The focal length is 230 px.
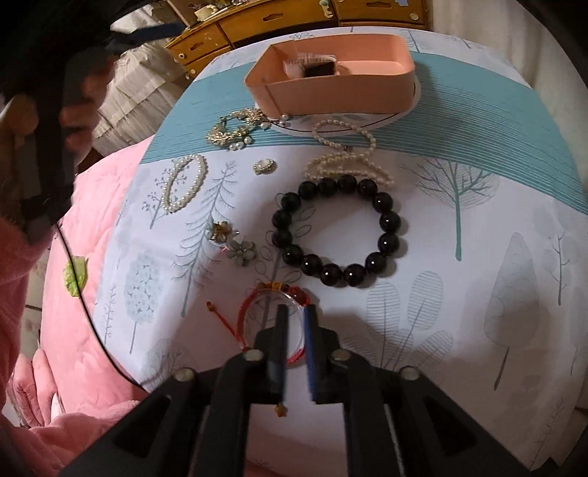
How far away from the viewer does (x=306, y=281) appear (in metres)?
0.159

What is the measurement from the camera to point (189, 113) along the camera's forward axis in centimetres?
29.9

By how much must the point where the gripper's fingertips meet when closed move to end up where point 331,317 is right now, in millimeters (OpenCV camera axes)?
(23, 8, 17)

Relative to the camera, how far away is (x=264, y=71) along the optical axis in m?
0.209

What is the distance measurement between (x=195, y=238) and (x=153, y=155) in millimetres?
223

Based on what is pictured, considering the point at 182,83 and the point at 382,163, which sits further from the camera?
the point at 182,83

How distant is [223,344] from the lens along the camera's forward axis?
166 mm

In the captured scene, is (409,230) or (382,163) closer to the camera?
(409,230)

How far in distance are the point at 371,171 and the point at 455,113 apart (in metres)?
0.131

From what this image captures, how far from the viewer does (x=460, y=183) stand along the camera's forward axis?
0.452ft

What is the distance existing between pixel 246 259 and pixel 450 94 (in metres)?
0.284

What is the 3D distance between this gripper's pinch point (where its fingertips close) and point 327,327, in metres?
0.030

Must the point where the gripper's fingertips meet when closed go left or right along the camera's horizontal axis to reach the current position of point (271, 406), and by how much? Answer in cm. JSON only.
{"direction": "left", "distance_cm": 1.9}

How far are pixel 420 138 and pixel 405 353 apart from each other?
0.581 ft

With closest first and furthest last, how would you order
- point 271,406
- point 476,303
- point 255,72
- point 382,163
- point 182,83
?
point 476,303 → point 271,406 → point 382,163 → point 255,72 → point 182,83

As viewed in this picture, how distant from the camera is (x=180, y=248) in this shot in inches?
8.23

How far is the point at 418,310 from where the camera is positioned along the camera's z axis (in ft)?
0.421

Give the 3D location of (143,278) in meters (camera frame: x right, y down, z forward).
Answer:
(-0.178, 0.031, 0.220)

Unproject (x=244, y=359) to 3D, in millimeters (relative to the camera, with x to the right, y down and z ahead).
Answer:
(-18, 38, 72)

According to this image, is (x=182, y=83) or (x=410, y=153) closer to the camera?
(x=410, y=153)

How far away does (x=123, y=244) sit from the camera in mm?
257

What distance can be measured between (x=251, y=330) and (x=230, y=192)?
0.425 feet

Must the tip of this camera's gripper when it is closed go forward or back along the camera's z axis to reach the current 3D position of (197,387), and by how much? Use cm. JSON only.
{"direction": "back", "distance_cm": 6.8}

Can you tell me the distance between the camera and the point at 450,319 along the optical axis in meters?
0.119

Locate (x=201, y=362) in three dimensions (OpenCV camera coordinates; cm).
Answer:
(-8.2, 9.7, 16.8)

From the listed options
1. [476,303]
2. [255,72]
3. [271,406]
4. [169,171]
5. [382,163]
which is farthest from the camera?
[169,171]

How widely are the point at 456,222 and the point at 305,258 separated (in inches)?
4.56
